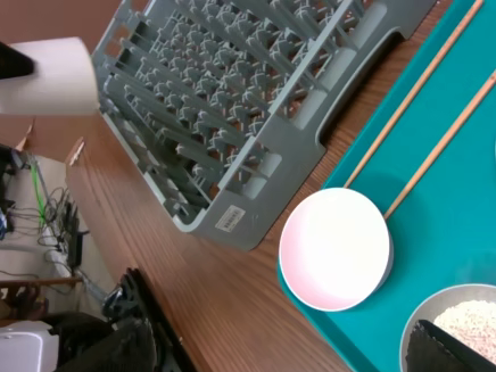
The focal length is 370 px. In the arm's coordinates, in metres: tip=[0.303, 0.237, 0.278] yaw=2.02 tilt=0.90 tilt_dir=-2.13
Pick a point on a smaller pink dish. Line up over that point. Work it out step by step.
Smaller pink dish: pixel (336, 245)
Where the gripper would land: (458, 322)
Error right in the picture: about -0.109 m
Error up in the picture: about 0.077 m
Picture right, in the arm's axes = (cos(yaw), sin(yaw)) = (cos(2.02), sin(2.02)) = (-0.434, 0.901)
Picture up, in the arm's axes = (-sin(yaw), cos(yaw)) = (-0.901, -0.434)
Move = error right * picture right + error up * picture up = -0.109 * (-0.434, 0.901) + 0.077 * (-0.901, -0.434) = (-0.022, -0.132) m
New position = tip + move = (0.303, 0.237) + (-0.022, -0.132) = (0.281, 0.105) m
Distance to move = sqrt((-0.022)^2 + (-0.132)^2) = 0.134 m
Lined up to begin with (within 0.02 m)? 0.134 >= 0.02, so no
